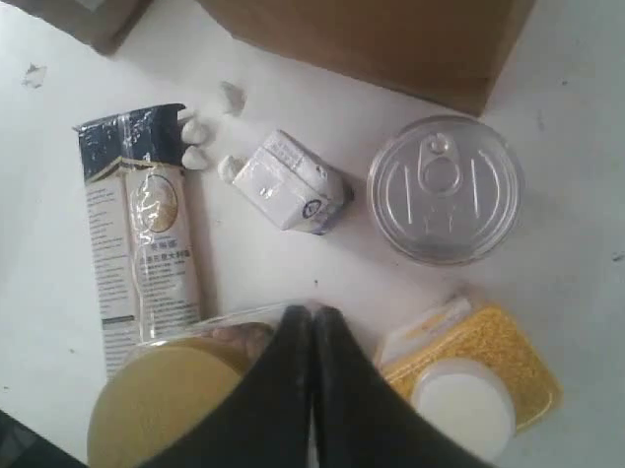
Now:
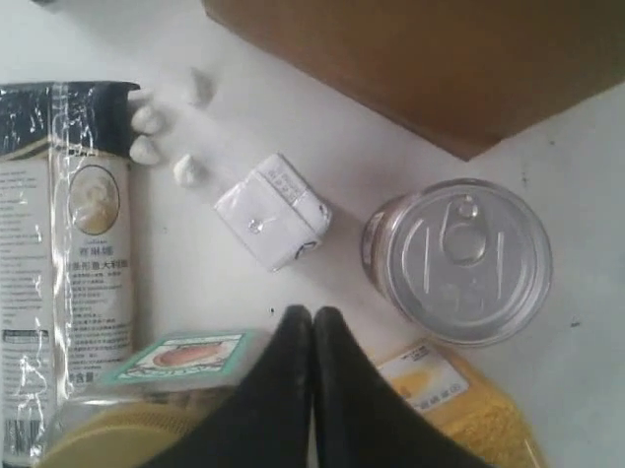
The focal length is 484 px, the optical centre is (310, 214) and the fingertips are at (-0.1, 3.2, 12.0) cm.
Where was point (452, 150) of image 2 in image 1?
[456, 107]
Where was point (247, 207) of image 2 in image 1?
[258, 178]
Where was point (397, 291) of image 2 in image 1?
[384, 226]
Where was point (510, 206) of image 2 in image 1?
[477, 134]
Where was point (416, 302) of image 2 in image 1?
[402, 234]
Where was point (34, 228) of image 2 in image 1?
[116, 233]
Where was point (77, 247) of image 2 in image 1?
[148, 244]
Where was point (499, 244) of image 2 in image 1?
[473, 170]
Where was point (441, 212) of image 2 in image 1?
[415, 151]
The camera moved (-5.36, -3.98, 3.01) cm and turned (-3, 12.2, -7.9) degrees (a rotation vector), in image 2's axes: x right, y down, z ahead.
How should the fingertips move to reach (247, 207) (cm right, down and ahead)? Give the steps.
In image 1: (258, 178)
Lens distortion: small
Corrected for the turn = (258, 178) rotated by (3, -12.2, 7.9) degrees = (157, 136)
Parallax in x = 157 − 247 = -90 px
Pixels from centre = 157 − 310 = -153 px
Depth = (focal length × move right − pixels from centre × move ahead) / parallax = (484 × (-5.36) − (-153) × 3.01) / (-90) = (-2594.24 − (-460.53)) / (-90) = -2133.71 / (-90) = 23.7 cm
Right of the camera = (x − centre x) × depth / focal length = (247 − 310) × 23.7 / 484 = -3.1 cm
Down from the camera = (y − centre y) × depth / focal length = (207 − 214) × 23.7 / 484 = -0.3 cm
Offset = (right, down, depth) − fingertips = (-3.1, -0.3, 23.7) − (-0.1, 3.2, 12.0) = (-3.0, -3.5, 11.7) cm
Is that point where the fingertips would close? no
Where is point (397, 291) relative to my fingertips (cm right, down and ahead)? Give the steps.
In image 1: (384, 226)
Lens distortion: small
Corrected for the turn = (384, 226) rotated by (3, -12.2, 7.9) degrees = (280, 204)
Parallax in x = 280 − 397 = -117 px
Pixels from centre = 280 − 310 = -30 px
Depth = (focal length × move right − pixels from centre × move ahead) / parallax = (484 × (-5.36) − (-30) × 3.01) / (-117) = (-2594.24 − (-90.3)) / (-117) = -2503.94 / (-117) = 21.4 cm
Right of the camera = (x − centre x) × depth / focal length = (397 − 310) × 21.4 / 484 = 3.8 cm
Down from the camera = (y − centre y) × depth / focal length = (291 − 214) × 21.4 / 484 = 3.4 cm
Offset = (right, down, depth) − fingertips = (3.8, 3.4, 21.4) − (-0.1, 3.2, 12.0) = (3.9, 0.2, 9.4) cm
Is that point where the fingertips would close? no
